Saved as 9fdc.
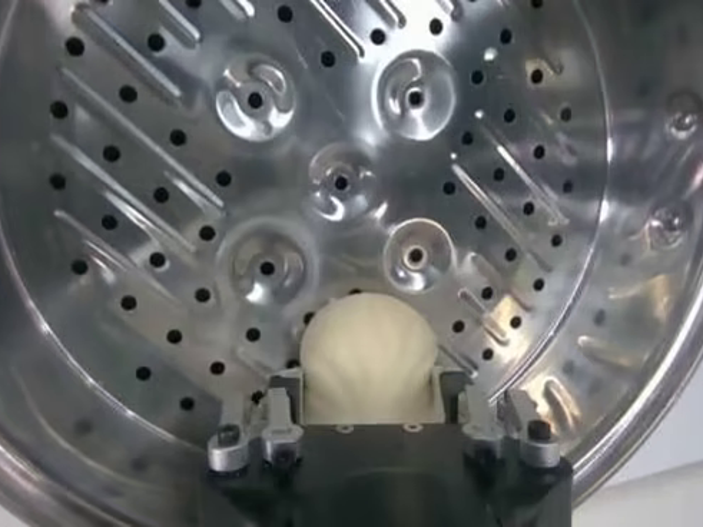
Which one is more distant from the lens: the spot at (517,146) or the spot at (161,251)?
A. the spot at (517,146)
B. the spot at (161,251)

A.

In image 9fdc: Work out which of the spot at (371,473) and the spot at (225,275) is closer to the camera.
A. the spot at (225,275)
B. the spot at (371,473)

B.

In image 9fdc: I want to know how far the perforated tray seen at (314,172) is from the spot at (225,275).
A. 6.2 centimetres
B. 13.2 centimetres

A.

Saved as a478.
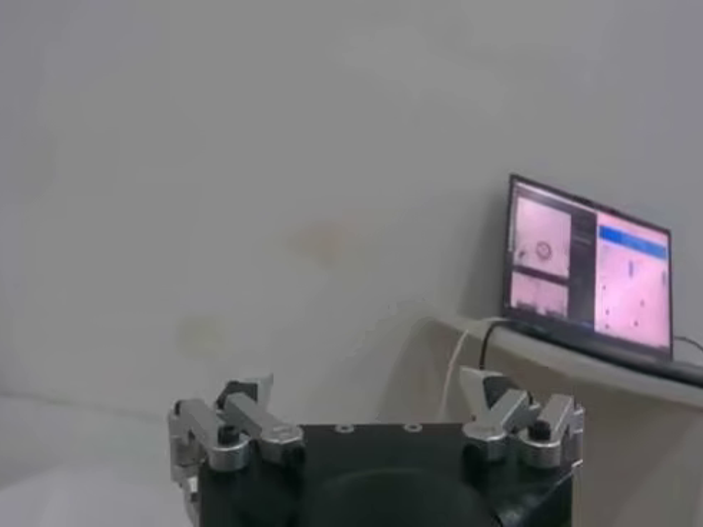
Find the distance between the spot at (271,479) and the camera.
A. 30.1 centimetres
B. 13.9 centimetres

B.

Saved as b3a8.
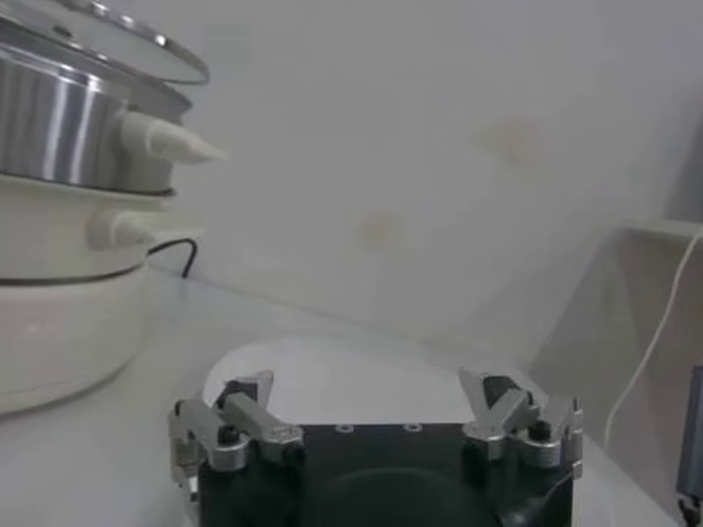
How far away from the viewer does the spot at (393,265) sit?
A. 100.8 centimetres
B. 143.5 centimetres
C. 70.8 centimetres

C.

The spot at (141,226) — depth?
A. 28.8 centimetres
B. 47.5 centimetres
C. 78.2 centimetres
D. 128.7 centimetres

A.

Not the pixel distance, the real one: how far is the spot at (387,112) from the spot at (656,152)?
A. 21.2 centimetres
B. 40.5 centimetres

B.

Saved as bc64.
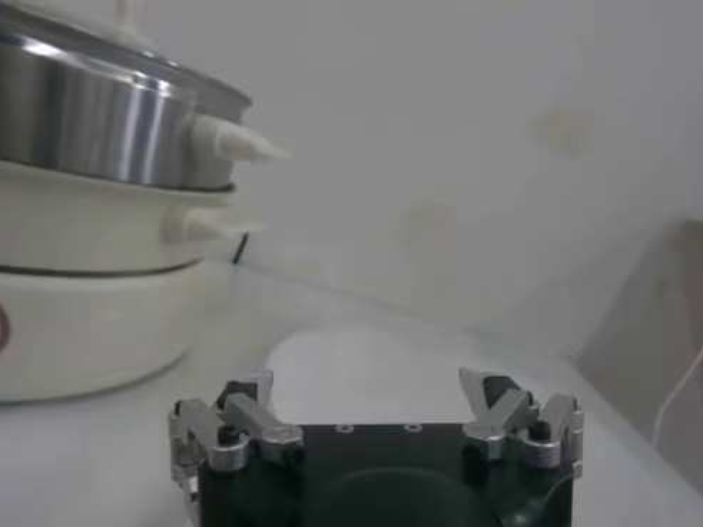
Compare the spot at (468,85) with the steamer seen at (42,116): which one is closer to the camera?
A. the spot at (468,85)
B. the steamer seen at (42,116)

B.

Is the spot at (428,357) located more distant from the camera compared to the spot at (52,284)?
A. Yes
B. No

A.

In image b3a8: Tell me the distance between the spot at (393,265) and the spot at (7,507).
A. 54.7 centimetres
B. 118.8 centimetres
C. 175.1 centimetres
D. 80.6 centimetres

A.

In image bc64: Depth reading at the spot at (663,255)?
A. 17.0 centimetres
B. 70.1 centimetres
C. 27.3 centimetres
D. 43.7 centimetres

B.

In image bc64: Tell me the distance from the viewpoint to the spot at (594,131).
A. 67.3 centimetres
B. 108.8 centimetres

A.

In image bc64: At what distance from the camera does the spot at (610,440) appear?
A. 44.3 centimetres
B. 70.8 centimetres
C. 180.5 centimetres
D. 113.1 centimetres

A.

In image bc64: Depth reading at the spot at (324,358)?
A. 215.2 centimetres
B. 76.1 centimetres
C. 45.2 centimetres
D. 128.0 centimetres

C.

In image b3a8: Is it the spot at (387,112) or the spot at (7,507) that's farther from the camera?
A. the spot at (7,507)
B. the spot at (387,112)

B.

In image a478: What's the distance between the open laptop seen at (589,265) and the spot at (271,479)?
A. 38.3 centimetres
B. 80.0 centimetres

B.

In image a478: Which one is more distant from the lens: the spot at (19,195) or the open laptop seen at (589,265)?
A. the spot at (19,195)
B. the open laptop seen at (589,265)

B.

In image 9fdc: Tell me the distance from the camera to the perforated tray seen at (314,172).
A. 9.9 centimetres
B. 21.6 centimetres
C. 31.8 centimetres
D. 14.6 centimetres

B.

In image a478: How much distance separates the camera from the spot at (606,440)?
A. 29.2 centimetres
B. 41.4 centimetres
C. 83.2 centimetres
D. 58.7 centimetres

C.

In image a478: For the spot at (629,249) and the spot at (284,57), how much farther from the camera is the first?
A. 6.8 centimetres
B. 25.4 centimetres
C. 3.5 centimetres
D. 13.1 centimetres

D.

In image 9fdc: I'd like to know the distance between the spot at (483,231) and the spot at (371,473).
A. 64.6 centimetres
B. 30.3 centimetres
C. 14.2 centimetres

C.

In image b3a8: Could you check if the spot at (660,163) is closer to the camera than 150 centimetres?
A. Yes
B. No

A.

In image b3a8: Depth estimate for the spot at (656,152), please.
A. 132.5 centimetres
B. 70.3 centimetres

B.

